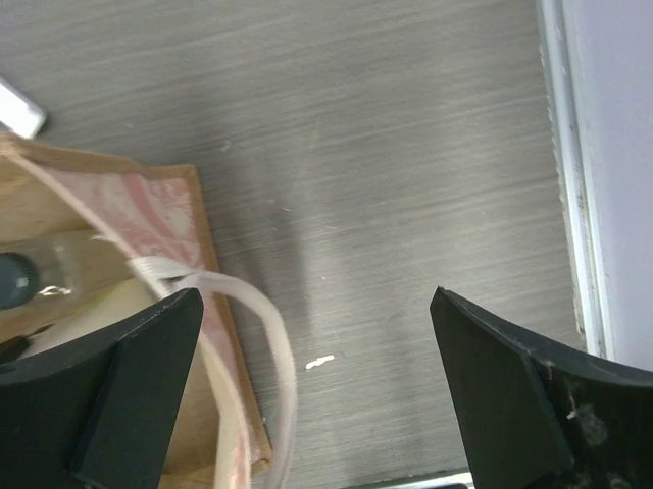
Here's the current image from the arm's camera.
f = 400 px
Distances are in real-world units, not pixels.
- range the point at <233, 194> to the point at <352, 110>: 15cm
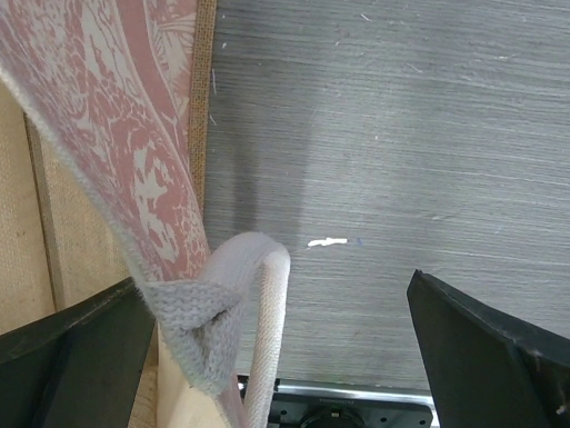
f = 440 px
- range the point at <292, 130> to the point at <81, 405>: 25cm
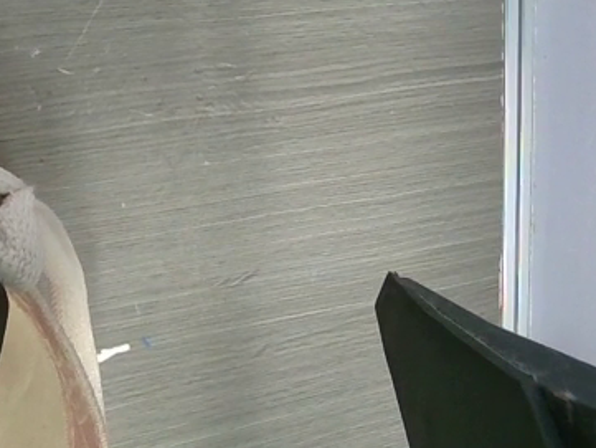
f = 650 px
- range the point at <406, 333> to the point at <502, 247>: 36cm
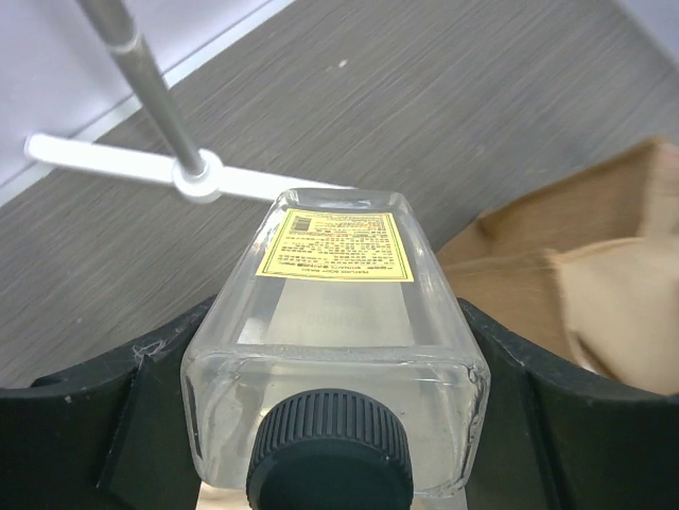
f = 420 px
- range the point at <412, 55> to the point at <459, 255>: 27cm
